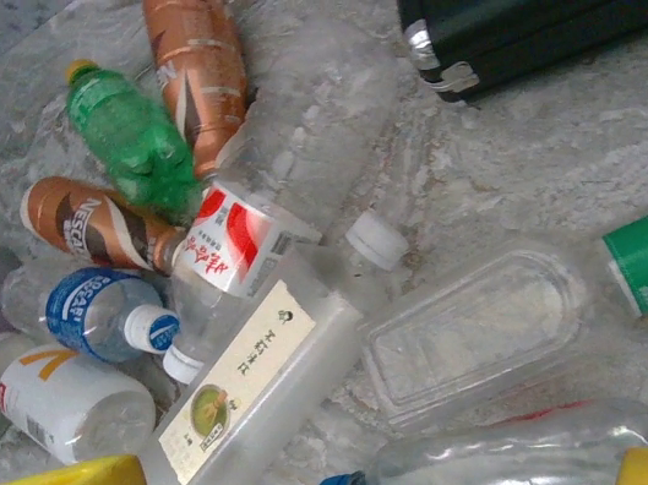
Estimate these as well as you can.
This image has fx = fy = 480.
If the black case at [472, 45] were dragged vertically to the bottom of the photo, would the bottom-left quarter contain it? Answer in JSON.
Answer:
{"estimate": "no"}
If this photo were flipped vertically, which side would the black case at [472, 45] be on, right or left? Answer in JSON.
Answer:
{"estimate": "right"}
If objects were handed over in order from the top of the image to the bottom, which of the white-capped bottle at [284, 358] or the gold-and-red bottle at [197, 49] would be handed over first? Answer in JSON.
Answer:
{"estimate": "the gold-and-red bottle"}
